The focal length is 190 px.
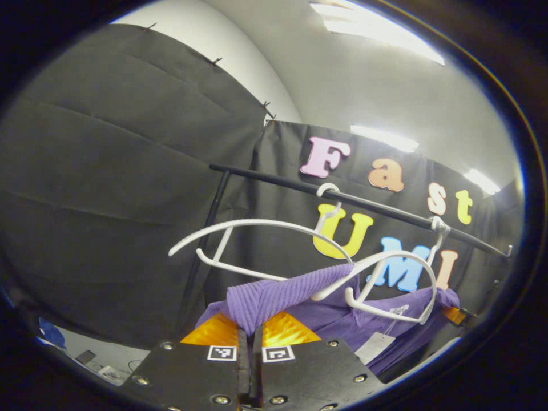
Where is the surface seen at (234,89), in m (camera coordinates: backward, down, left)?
(-0.951, -0.873, 0.224)

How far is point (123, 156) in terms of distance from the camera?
487mm

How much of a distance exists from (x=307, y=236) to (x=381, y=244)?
43.2 centimetres

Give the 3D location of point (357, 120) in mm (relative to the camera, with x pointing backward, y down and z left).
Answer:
(-2568, -1629, -1500)

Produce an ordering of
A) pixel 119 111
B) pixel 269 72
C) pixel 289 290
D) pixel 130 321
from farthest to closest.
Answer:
pixel 269 72
pixel 130 321
pixel 119 111
pixel 289 290

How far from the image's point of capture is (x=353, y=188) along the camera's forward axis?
1.017 meters

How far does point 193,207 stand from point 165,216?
0.173 meters

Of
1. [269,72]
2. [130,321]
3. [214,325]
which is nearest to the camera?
[214,325]

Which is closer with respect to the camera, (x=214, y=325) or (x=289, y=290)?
(x=214, y=325)

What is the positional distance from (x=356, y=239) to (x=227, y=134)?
1.010 meters

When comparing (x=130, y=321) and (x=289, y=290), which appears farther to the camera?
(x=130, y=321)

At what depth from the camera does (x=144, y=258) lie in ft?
2.080

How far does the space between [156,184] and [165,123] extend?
12.46 inches

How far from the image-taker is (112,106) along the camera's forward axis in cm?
36.5

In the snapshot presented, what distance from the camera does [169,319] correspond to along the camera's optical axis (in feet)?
2.484

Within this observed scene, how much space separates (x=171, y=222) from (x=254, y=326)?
826 mm

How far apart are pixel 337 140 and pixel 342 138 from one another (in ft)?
0.140

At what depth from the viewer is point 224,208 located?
995 millimetres

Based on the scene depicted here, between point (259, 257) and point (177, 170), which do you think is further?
point (259, 257)

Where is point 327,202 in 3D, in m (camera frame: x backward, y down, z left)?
(-1.022, -0.018, -0.311)

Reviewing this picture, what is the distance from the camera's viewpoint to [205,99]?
0.777m

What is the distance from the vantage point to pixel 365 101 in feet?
6.543

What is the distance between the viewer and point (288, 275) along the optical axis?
88.6 cm
